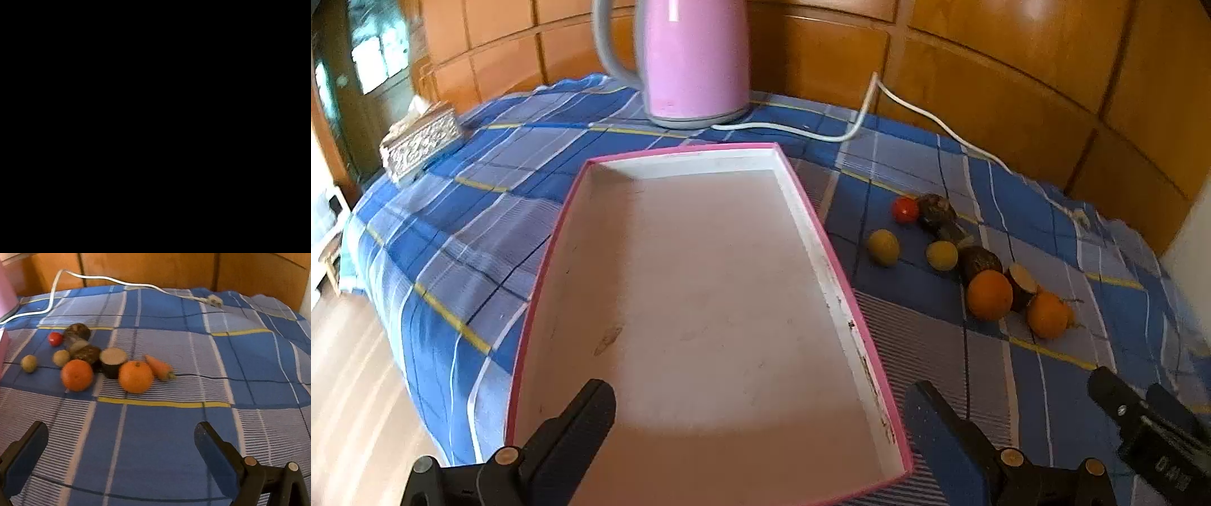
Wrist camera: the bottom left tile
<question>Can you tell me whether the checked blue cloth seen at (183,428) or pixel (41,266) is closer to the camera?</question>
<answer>The checked blue cloth seen at (183,428) is the nearer one.</answer>
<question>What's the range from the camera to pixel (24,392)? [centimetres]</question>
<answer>I'd estimate 19.8 centimetres.</answer>
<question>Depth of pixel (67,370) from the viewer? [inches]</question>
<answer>Looks like 7.5 inches.</answer>
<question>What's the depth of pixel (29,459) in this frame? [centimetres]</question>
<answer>Its depth is about 6.6 centimetres.</answer>
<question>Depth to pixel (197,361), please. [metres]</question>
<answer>Approximately 0.263 metres.</answer>
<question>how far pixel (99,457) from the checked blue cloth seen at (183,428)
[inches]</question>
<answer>roughly 3.6 inches</answer>
